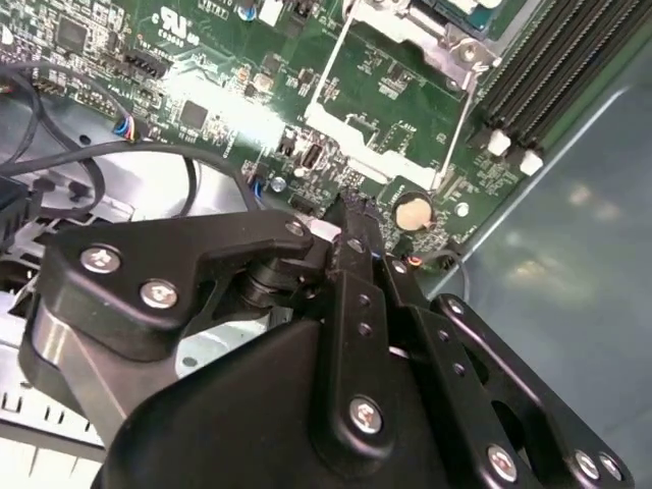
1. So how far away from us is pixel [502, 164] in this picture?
8.2 inches
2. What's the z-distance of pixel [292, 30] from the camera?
6.2 inches
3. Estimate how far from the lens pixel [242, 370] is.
2.7 inches
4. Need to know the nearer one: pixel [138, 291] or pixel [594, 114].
pixel [138, 291]
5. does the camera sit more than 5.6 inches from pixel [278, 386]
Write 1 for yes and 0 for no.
0
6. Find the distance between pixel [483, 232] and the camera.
8.9 inches
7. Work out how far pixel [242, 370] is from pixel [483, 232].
7.5 inches
